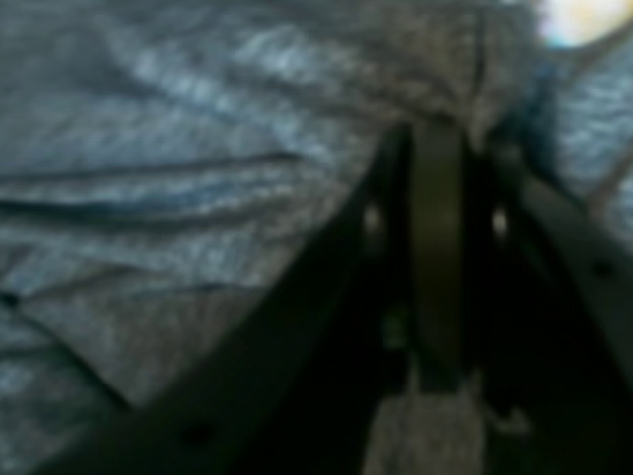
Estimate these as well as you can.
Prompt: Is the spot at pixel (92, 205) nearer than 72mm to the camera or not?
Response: no

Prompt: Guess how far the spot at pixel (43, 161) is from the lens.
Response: 175mm, roughly.

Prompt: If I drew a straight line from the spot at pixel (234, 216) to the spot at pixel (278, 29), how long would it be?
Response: My estimate is 44mm.

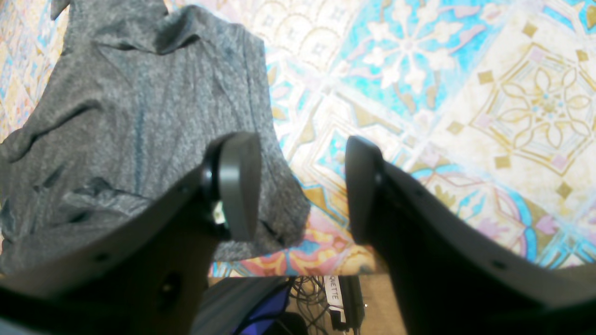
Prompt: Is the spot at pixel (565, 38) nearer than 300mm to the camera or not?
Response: yes

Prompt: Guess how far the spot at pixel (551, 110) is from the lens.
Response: 143mm, roughly.

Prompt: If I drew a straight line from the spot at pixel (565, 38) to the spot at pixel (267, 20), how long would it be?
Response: My estimate is 199mm.

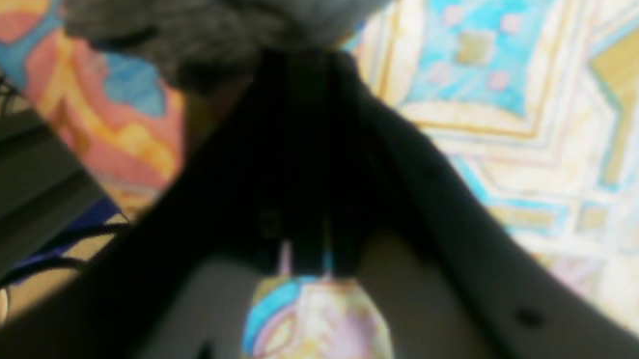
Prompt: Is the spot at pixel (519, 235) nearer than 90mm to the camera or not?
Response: no

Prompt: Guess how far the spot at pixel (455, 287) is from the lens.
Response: 65mm, roughly.

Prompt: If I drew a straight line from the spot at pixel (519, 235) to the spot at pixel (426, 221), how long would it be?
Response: My estimate is 66mm.

